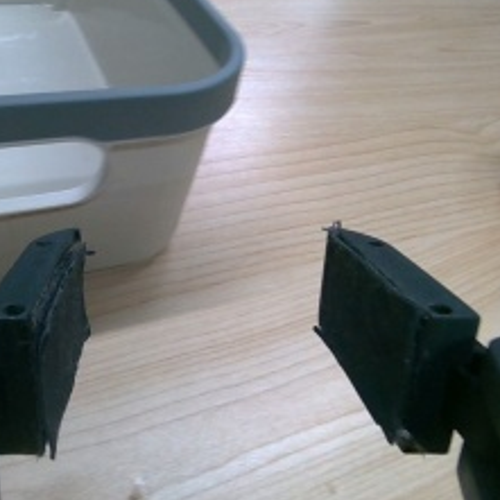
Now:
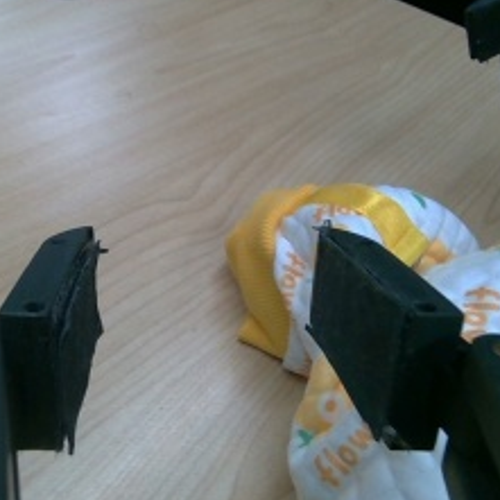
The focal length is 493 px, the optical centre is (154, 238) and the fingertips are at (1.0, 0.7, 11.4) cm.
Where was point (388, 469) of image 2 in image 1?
out of view
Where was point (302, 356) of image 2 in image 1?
out of view
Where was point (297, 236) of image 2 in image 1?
out of view
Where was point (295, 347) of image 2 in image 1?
out of view
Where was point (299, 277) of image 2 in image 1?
out of view
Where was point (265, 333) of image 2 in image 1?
out of view
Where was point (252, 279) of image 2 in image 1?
out of view
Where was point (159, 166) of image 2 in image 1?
[446, 108]
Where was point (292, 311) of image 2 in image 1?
out of view
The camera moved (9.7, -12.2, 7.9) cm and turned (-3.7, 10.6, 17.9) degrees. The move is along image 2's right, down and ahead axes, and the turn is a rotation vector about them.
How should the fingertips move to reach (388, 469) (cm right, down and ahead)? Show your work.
Match in image 1: out of view, so can't triangulate
Depth: about 12.5 cm
Right of the camera = (x - centre x) * depth / focal length = (388 - 154) * 12.5 / 493 = 5.9 cm
Down from the camera = (y - centre y) * depth / focal length = (469 - 238) * 12.5 / 493 = 5.9 cm
Offset = (right, down, depth) - fingertips = (5.9, 5.9, 12.5) - (1.0, 0.7, 11.4) = (4.9, 5.2, 1.1) cm
Between the fingers? no
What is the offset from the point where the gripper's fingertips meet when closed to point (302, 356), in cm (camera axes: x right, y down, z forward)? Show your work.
Match in image 1: out of view, so can't triangulate
Depth: about 19.1 cm
Right of the camera = (x - centre x) * depth / focal length = (302 - 154) * 19.1 / 493 = 5.7 cm
Down from the camera = (y - centre y) * depth / focal length = (356 - 238) * 19.1 / 493 = 4.6 cm
Offset = (right, down, depth) - fingertips = (5.7, 4.6, 19.1) - (1.0, 0.7, 11.4) = (4.7, 3.9, 7.7) cm
Between the fingers? no
